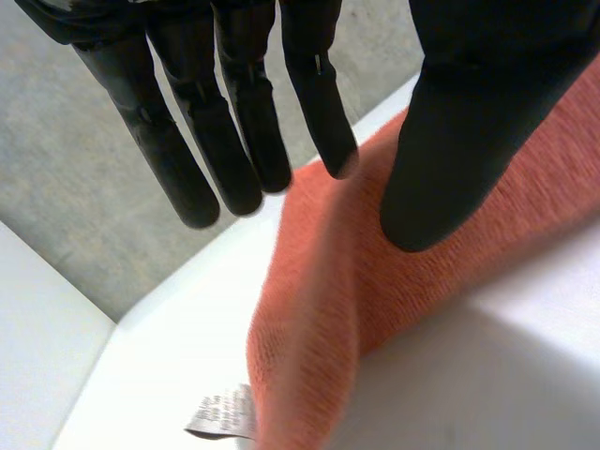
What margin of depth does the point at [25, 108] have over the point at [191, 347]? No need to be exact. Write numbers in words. two hundred nineteen millimetres
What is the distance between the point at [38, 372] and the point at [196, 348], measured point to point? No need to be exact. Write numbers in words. two hundred thirty-seven millimetres
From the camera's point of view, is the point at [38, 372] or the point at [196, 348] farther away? the point at [38, 372]
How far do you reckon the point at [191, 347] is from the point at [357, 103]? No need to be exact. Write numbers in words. five hundred twenty-one millimetres
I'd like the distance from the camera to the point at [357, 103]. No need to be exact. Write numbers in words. six hundred seventy-three millimetres
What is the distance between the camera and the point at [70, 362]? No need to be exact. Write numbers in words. four hundred seventy-one millimetres
